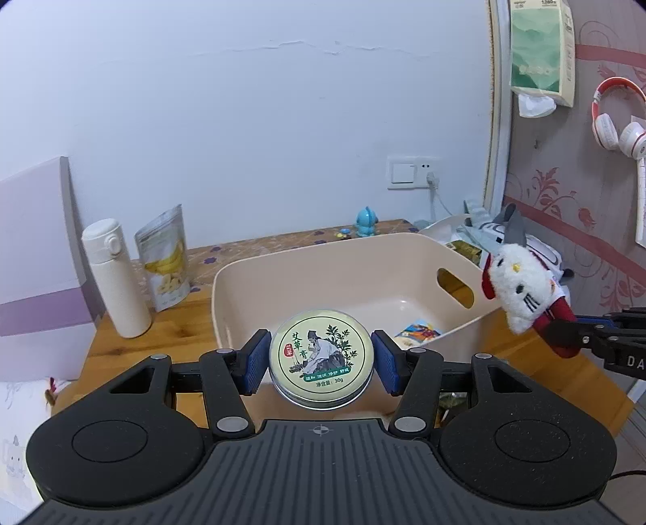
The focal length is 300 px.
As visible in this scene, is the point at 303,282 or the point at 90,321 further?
the point at 90,321

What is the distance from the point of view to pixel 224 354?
0.337 ft

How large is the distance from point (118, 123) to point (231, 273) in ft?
1.564

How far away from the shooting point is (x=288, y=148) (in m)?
0.653

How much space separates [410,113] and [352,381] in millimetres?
763

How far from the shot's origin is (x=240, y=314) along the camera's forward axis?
388 mm

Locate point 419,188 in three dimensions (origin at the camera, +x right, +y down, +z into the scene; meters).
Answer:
(0.280, -0.218, 0.813)

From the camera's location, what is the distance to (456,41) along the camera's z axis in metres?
0.627

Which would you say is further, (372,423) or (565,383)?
(565,383)

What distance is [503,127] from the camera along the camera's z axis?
75.8 centimetres

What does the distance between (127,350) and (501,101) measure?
3.726ft

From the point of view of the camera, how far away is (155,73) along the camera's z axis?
472 mm

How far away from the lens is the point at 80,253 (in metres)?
0.547

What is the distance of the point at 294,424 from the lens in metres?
0.062

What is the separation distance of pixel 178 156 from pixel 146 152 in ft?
0.250

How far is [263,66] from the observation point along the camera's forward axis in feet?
1.790

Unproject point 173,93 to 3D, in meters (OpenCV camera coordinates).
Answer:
(-0.313, -0.363, 0.510)

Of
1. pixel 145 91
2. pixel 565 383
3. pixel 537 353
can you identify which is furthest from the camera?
pixel 145 91

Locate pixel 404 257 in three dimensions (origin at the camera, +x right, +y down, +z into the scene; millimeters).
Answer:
(125, -11, 443)

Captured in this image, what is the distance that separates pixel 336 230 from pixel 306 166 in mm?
177

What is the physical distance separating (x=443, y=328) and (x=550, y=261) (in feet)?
1.433

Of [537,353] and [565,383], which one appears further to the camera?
[537,353]

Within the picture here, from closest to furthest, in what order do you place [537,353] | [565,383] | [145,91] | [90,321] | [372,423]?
[372,423], [565,383], [537,353], [145,91], [90,321]
